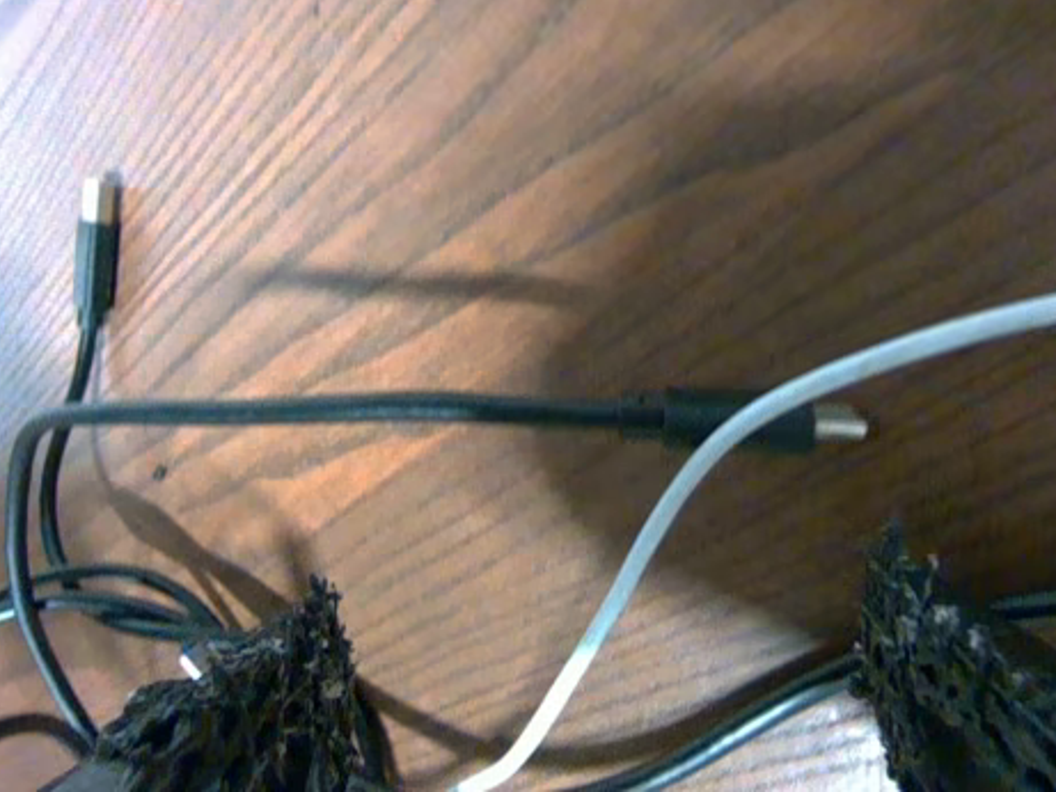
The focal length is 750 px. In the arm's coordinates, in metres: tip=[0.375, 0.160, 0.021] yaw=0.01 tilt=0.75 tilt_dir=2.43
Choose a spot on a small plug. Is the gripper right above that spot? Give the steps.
Small plug: at (95, 268)
Where the gripper would land: (686, 599)
Error right in the picture ≈ -0.193 m
Error up in the picture ≈ 0.071 m
Picture right, in the arm's axes = (cos(yaw), sin(yaw)) = (cos(0.01), sin(0.01)) = (1.000, 0.010)
Picture up, in the arm's axes = (-sin(yaw), cos(yaw)) = (-0.010, 1.000)
Move = error right × picture right + error up × picture up = -0.193 × (1.000, 0.010) + 0.071 × (-0.010, 1.000) = (-0.194, 0.069) m
Goal = tip + move = (0.375, 0.160) + (-0.194, 0.069) = (0.181, 0.229) m
Distance to move = √((-0.194)² + 0.069²) = 0.206 m
Lined up (within 0.02 m)? 0.206 ≥ 0.02, so no
